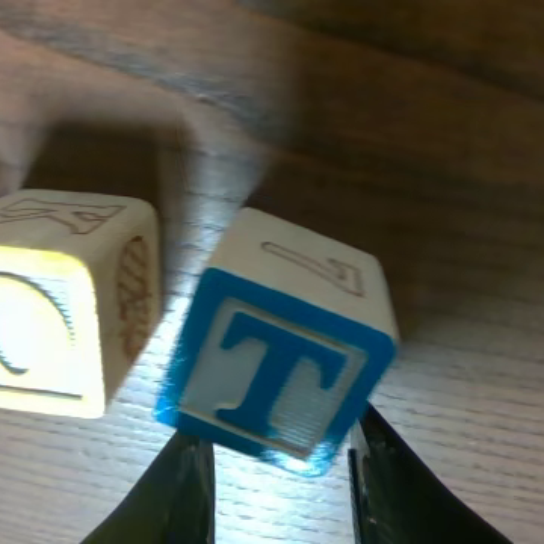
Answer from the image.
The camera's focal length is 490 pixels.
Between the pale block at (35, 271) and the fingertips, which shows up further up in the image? The pale block at (35, 271)
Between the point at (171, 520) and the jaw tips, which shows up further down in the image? The point at (171, 520)
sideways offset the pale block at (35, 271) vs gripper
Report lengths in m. Left by 0.033 meters
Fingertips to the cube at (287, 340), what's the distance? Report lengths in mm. About 35 millimeters
